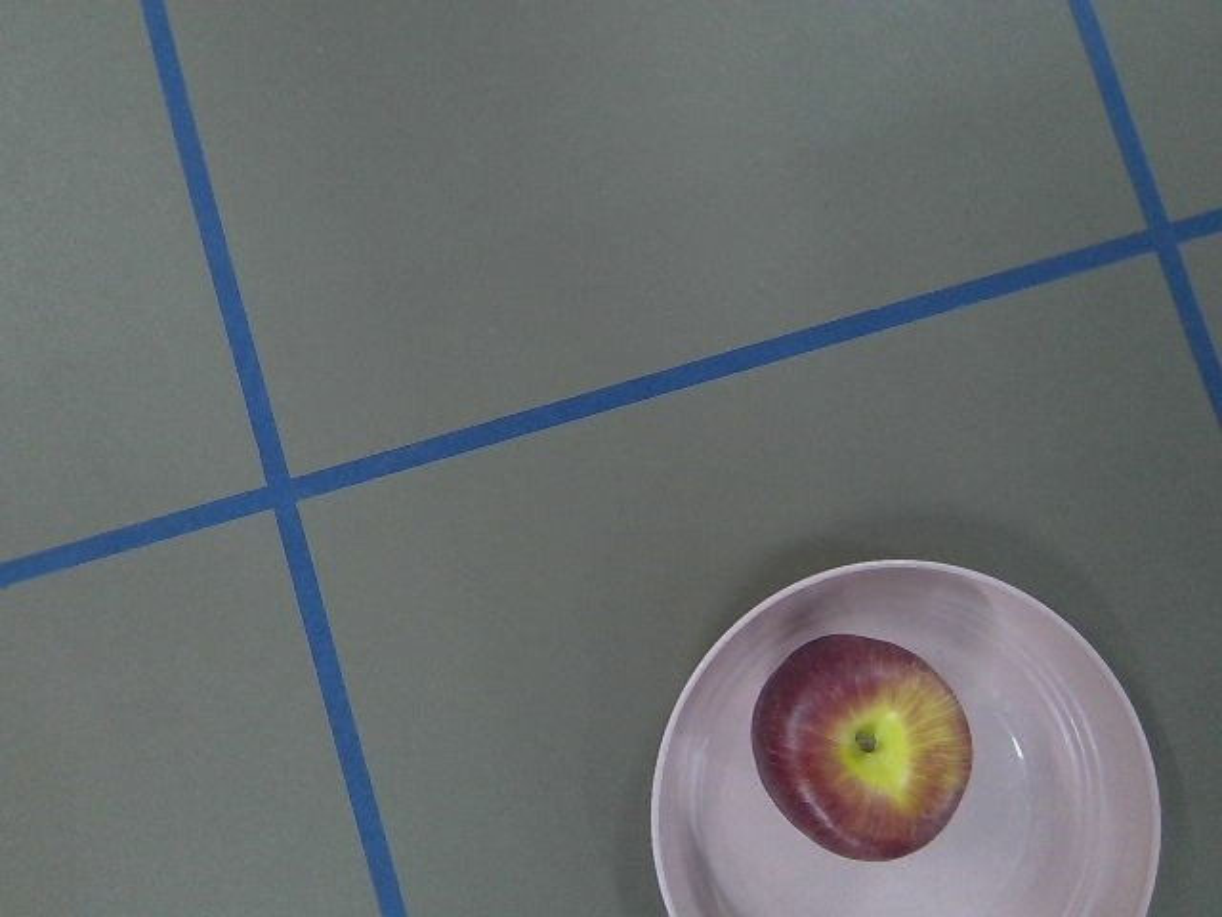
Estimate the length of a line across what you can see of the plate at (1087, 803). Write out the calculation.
Physical size ≈ 19.1 cm
Edge pixels: (663, 739), (1144, 739)
Size in the image = 1144 - 663 = 481 px
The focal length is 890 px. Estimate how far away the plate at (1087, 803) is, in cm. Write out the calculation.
Depth = focal length · physical size / size in the image = 890 · 19.1 / 481 = 35.3 cm
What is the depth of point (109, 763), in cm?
37.2
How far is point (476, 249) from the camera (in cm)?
39.2
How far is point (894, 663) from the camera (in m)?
0.314
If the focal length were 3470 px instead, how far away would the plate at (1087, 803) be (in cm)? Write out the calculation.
Depth = focal length · physical size / size in the image = 3470 · 19.1 / 481 = 137.8 cm
